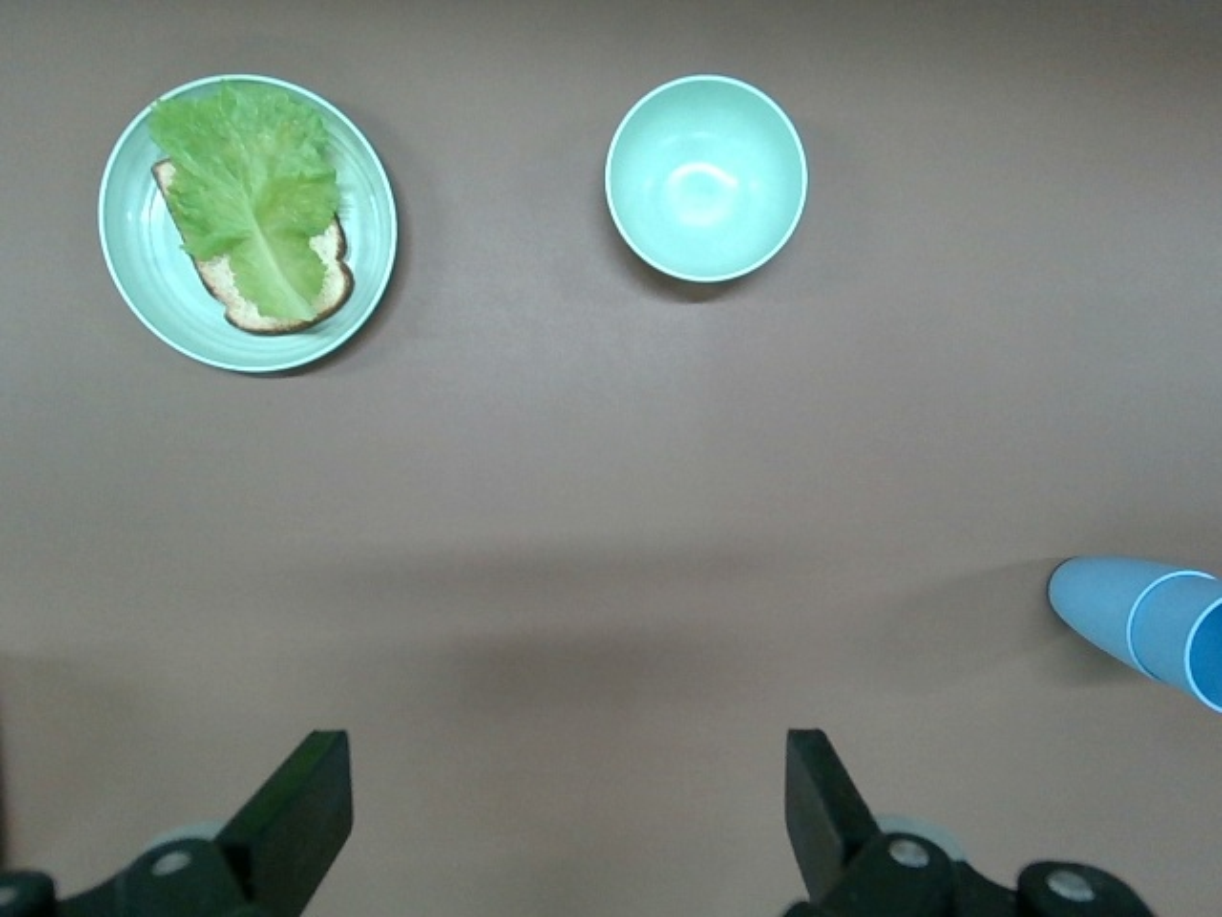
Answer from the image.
On which side should I place a label so it stays clear of the cup, right or left?
=> Left.
Turned upside down by a half turn, would the image show the cup in its right half?
=> No.
